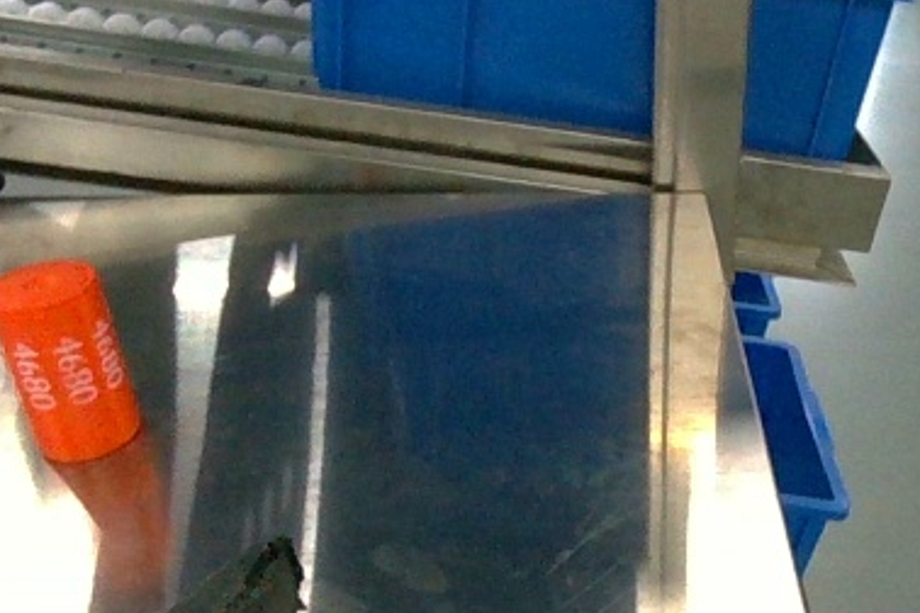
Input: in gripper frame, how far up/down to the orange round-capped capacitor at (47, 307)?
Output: 12.2 centimetres down
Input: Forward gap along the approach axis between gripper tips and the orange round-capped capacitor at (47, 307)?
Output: About 28.4 centimetres
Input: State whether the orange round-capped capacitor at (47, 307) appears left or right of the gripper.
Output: Left
